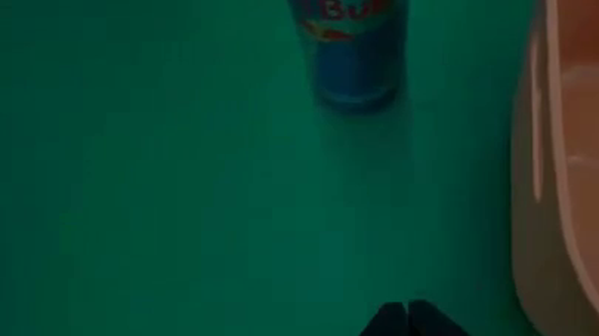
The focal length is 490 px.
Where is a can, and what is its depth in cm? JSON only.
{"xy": [348, 2], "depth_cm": 18.0}
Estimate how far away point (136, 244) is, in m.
0.253
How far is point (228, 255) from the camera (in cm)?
24.8
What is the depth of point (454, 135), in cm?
25.4
